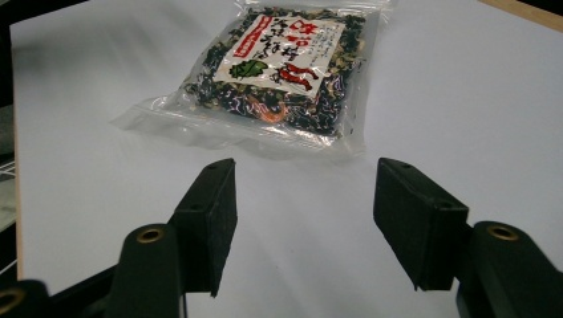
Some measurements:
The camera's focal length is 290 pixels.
Query: Work out whether the spot at pixel (73,199) or the spot at pixel (364,270) is the more distant one.
Result: The spot at pixel (73,199).
Query: Which of these two is further from the camera: the spot at pixel (364,208), the spot at pixel (441,288)?
Result: The spot at pixel (364,208).
Query: What is the distance between the camera and the spot at pixel (402,213) (inches)? Round it.
Result: 3 inches.
Query: Can you estimate how far the spot at pixel (364,270) is from the spot at pixel (441,288) (inches)? Round it.
Result: 4 inches.
